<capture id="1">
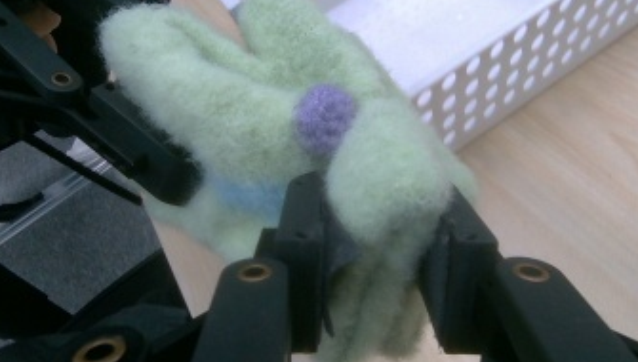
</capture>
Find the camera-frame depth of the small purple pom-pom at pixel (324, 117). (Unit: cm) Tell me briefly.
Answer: The small purple pom-pom at pixel (324, 117) sits about 9.3cm away.
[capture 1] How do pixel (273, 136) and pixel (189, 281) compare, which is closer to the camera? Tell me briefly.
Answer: Looks like pixel (273, 136).
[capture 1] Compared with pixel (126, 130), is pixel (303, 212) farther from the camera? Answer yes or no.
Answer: No
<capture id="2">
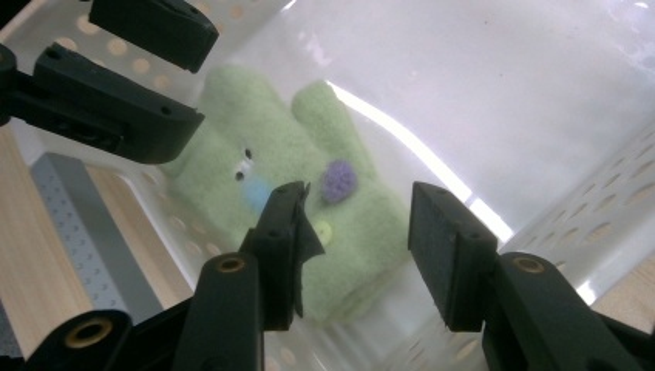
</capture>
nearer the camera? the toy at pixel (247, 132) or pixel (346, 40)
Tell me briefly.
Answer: The closer one is the toy at pixel (247, 132).
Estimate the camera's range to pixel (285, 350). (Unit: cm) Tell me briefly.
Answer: It's 13.9cm away.
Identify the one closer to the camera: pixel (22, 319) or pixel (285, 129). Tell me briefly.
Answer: Should be pixel (285, 129).
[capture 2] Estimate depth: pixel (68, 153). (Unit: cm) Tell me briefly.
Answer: 13.6cm, roughly.
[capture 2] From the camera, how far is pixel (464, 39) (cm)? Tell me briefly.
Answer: The depth is 18.2cm.
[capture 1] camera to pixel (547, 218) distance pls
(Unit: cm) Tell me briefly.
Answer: 21.8cm.
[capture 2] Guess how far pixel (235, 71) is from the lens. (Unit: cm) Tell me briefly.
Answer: The depth is 14.4cm.
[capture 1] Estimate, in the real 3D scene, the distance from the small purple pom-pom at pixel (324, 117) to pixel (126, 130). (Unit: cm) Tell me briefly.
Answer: They're about 5.1cm apart.
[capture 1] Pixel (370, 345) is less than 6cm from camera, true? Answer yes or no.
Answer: No
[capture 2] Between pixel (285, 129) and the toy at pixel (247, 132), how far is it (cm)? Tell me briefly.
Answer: My estimate is 1.6cm.
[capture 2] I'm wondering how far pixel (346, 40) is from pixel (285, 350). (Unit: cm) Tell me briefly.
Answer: Straight line: 16.9cm.
